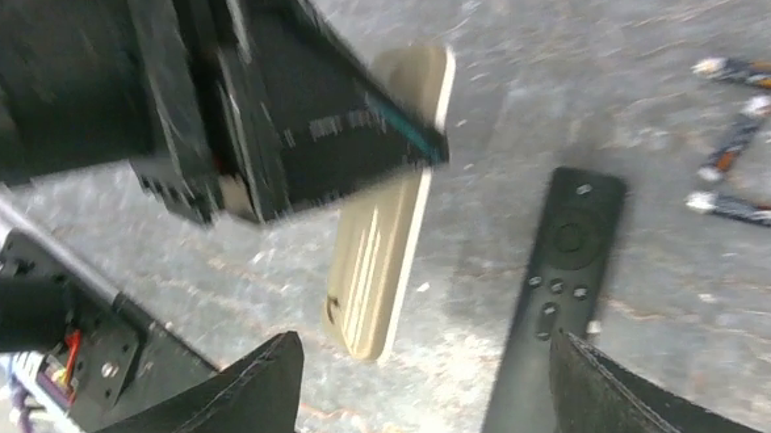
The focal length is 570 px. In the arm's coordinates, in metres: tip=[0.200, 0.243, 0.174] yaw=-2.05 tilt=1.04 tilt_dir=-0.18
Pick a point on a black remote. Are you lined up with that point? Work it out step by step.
Black remote: at (585, 201)
Going straight down, the gripper lands at: (567, 334)
Offset right in the image ≈ 0.013 m
Offset up in the image ≈ 0.066 m
Image right, in the arm's axes = (cos(yaw), sin(yaw)) = (cos(-2.05), sin(-2.05)) = (-0.461, -0.887)
Image up, in the arm's axes = (-sin(yaw), cos(yaw)) = (0.887, -0.461)
Move = offset right × image right + offset up × image up = 0.013 × (-0.461, -0.887) + 0.066 × (0.887, -0.461) = (0.053, -0.042) m
Goal = tip + move = (0.200, 0.243) + (0.053, -0.042) = (0.253, 0.201) m
Length of the move = √(0.053² + (-0.042)²) = 0.068 m
Lined up (within 0.02 m)? 0.068 ≥ 0.02, so no
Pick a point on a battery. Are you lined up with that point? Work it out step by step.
Battery: at (740, 135)
Going straight down, the gripper lands at: (567, 334)
Offset right in the image ≈ 0.083 m
Offset up in the image ≈ 0.093 m
Image right, in the arm's axes = (cos(yaw), sin(yaw)) = (cos(-2.05), sin(-2.05)) = (-0.461, -0.887)
Image up, in the arm's axes = (-sin(yaw), cos(yaw)) = (0.887, -0.461)
Move = offset right × image right + offset up × image up = 0.083 × (-0.461, -0.887) + 0.093 × (0.887, -0.461) = (0.044, -0.116) m
Goal = tip + move = (0.200, 0.243) + (0.044, -0.116) = (0.244, 0.127) m
Length of the move = √(0.044² + (-0.116)²) = 0.124 m
Lined up (within 0.02 m)? 0.124 ≥ 0.02, so no
